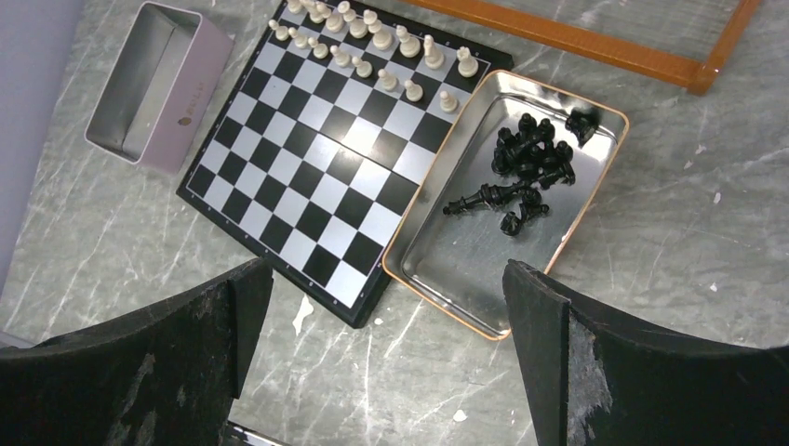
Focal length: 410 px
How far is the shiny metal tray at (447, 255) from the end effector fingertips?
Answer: 21.8 centimetres
